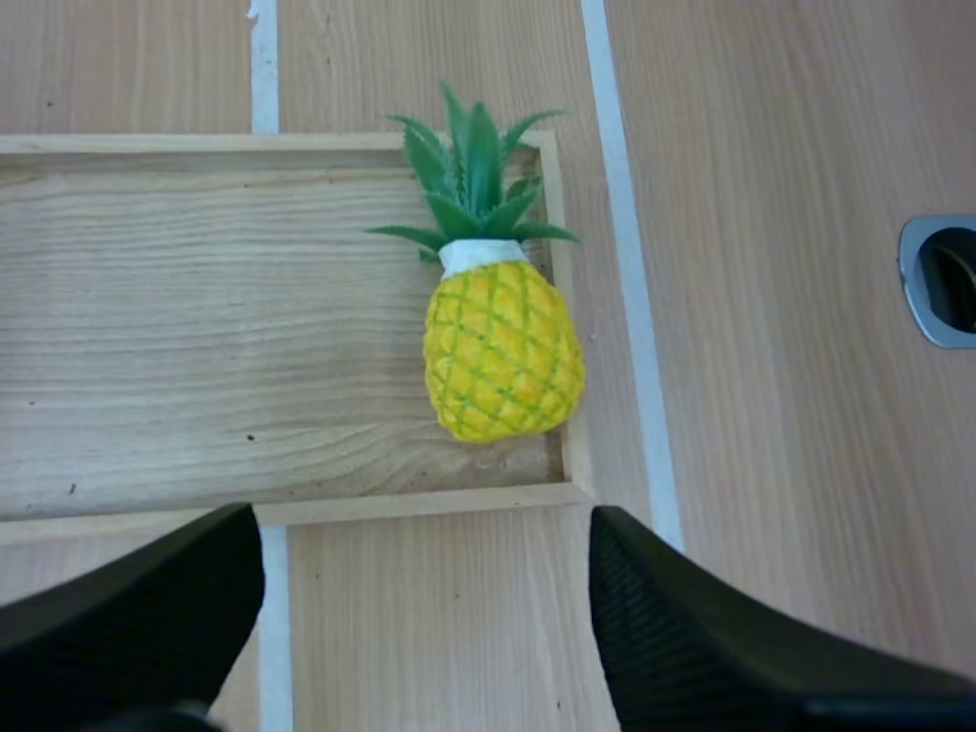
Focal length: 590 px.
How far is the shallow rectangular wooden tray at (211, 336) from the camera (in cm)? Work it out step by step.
Actual size ≈ 15.7 cm
Edge pixels: (292, 136), (294, 522)
Size in pixels = sqrt((294 - 292)^2 + (522 - 136)^2) = 386 px
Distance from the camera = focal length * actual size / size in pixels = 590 * 15.7 / 386 = 24.0 cm
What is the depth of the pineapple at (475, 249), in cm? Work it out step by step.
Actual size ≈ 12.4 cm
Edge pixels: (453, 95), (503, 436)
Size in pixels = sqrt((503 - 453)^2 + (436 - 95)^2) = 345 px
Distance from the camera = focal length * actual size / size in pixels = 590 * 12.4 / 345 = 21.2 cm
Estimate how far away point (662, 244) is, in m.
0.28
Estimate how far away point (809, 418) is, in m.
0.27
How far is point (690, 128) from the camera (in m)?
0.29
